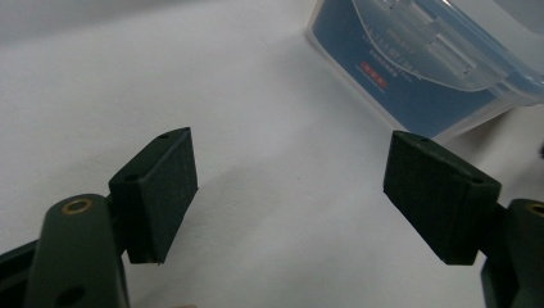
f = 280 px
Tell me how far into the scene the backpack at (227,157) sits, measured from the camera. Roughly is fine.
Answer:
No backpack in view, so I can't say.
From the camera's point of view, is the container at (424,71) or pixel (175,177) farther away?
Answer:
My answer is the container at (424,71).
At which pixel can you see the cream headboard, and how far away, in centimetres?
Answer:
I can't tell, because I don't see any cream headboard.
